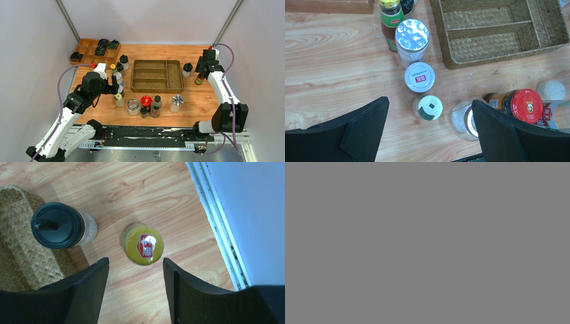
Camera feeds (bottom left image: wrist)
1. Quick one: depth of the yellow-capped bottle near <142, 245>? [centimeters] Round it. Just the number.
11
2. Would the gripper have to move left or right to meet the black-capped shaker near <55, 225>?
left
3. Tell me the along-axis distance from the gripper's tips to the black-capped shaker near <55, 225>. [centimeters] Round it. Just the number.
5
